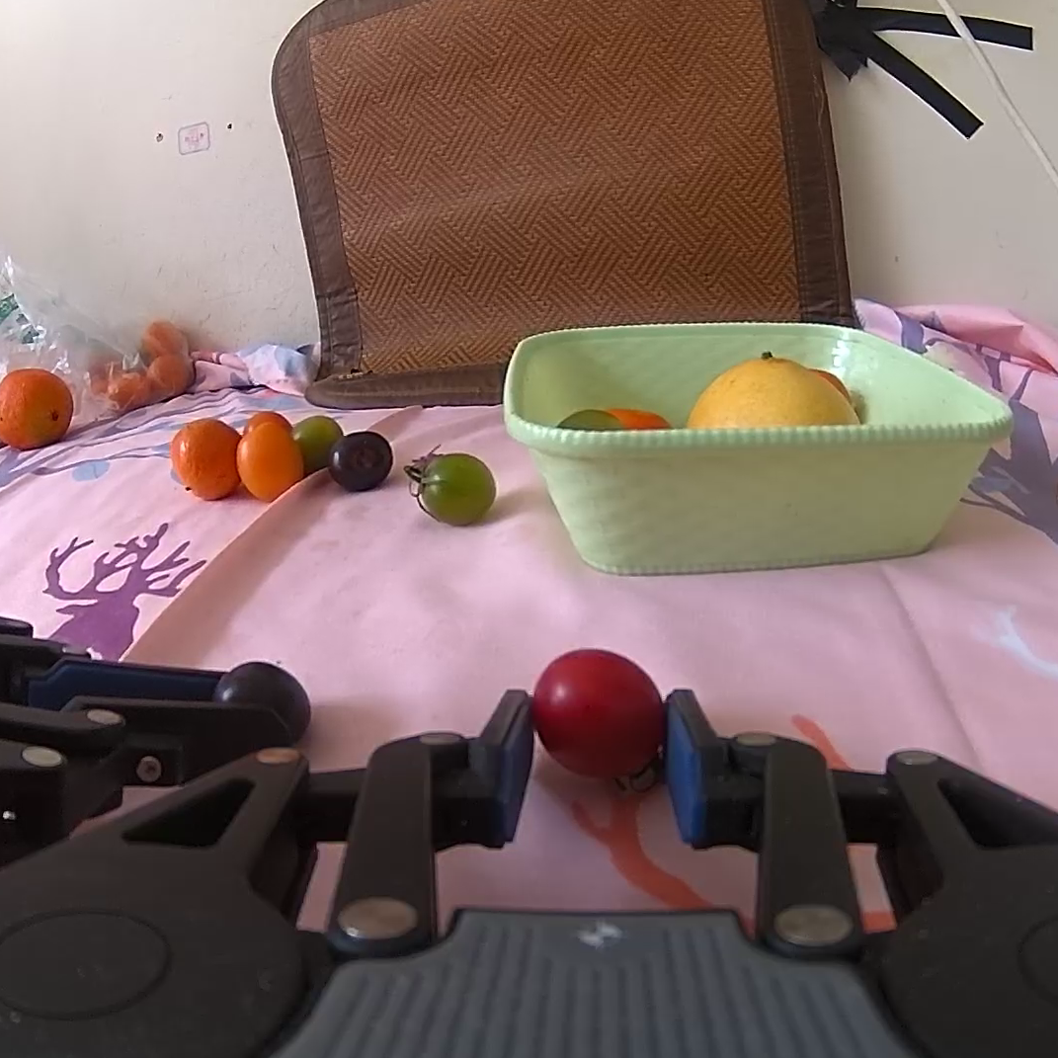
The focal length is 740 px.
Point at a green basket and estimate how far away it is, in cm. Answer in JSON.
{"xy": [806, 494], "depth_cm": 22.1}
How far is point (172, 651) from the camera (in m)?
0.207
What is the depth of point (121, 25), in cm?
43.7
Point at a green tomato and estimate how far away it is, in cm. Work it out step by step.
Location: (454, 485)
Edges: (437, 455), (474, 523)
Apparent span = sqrt((474 - 437)^2 + (523 - 455)^2) = 77 px
Real span: about 3.0 cm
Distance = focal length * real span / apparent span = 740 * 3.0 / 77 = 28.8 cm
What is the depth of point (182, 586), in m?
0.248
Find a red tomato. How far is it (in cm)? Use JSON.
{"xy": [598, 708], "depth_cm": 13.8}
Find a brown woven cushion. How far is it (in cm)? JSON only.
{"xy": [570, 128], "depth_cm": 44.9}
